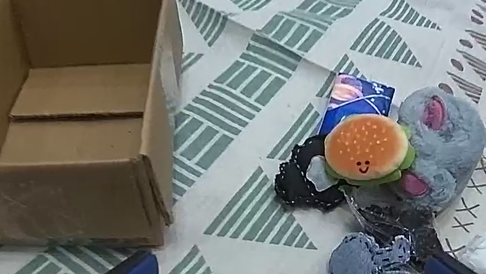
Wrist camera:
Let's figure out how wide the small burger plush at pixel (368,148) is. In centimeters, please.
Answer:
6.1
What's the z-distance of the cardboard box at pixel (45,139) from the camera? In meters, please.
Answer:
0.341
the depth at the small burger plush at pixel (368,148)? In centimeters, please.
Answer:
31.8
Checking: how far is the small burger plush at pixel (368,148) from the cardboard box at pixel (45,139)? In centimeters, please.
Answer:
25.3
